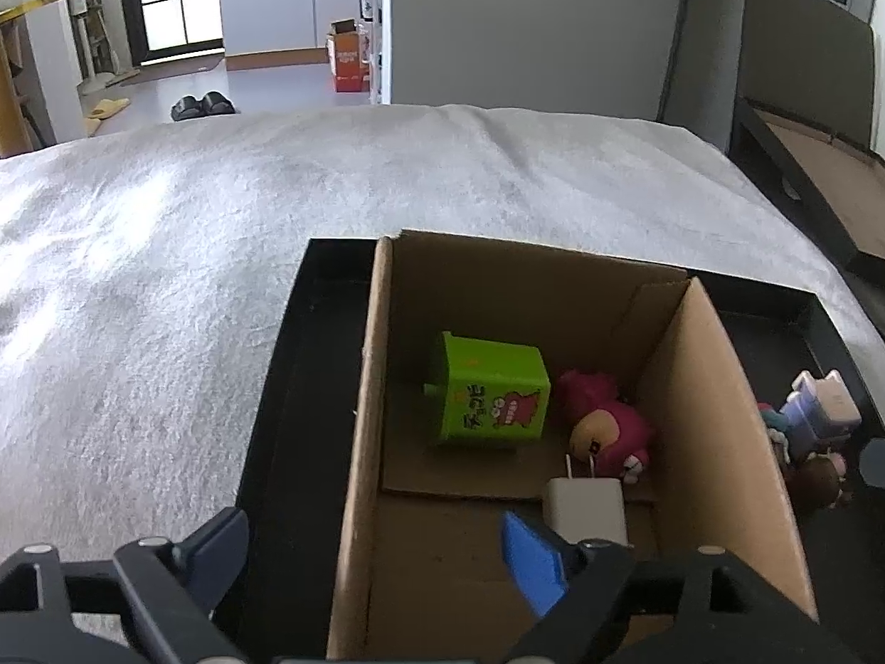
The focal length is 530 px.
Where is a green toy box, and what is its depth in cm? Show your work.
Location: (489, 400)
Endpoints: (478, 441), (495, 341)
Apparent size = sqrt((495 - 478)^2 + (441 - 341)^2) = 101 px
Physical size ≈ 4.7 cm
Depth = focal length * physical size / apparent size = 530 * 4.7 / 101 = 24.7 cm
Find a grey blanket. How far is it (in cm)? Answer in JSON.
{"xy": [97, 314], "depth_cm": 35.5}
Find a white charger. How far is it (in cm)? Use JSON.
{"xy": [585, 507], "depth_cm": 21.9}
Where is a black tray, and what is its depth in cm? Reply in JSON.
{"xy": [283, 414], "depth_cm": 28.3}
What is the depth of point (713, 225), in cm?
44.7
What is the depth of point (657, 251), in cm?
41.5
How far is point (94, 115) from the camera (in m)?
1.98
